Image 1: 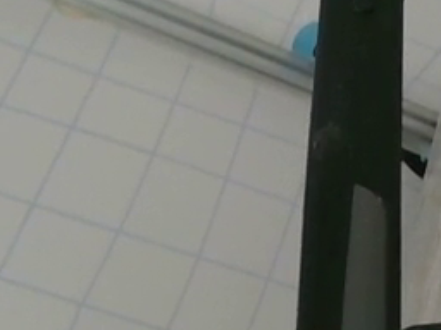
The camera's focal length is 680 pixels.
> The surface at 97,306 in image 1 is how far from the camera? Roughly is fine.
around 68 centimeters
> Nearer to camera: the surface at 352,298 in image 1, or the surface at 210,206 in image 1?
the surface at 352,298 in image 1
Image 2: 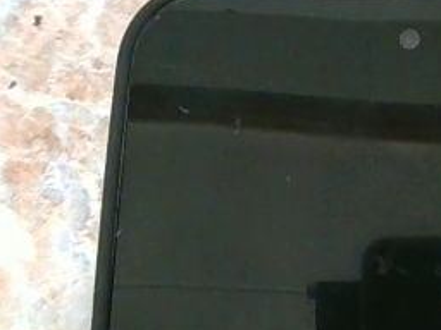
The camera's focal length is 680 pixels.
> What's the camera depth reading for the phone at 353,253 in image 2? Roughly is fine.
around 9 centimeters
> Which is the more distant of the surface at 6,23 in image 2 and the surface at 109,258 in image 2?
the surface at 6,23 in image 2
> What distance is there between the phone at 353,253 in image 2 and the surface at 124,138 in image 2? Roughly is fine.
around 4 centimeters
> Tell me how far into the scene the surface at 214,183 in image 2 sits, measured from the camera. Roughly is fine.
around 10 centimeters
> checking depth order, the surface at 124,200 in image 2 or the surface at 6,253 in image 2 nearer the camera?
the surface at 124,200 in image 2
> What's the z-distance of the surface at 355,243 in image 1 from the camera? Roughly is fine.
around 7 centimeters
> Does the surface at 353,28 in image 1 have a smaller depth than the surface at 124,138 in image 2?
yes
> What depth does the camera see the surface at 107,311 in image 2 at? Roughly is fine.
around 10 centimeters
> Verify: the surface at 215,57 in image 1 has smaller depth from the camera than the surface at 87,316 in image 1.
no
